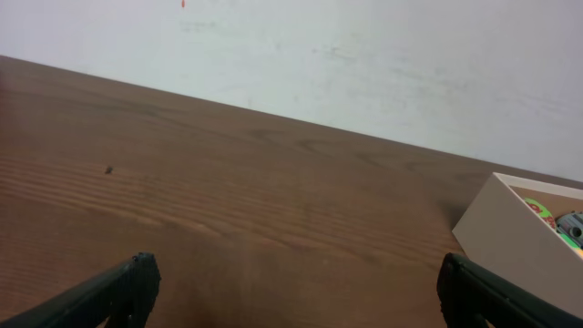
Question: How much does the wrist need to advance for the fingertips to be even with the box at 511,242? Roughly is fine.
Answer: 7 in

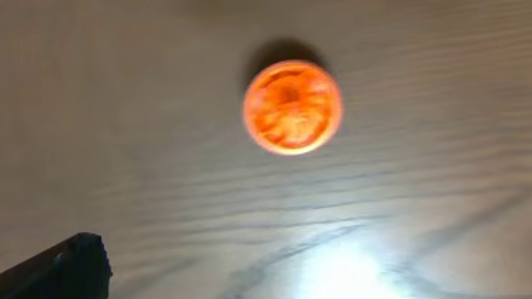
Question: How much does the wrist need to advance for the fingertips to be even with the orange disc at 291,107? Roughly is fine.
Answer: 6 in

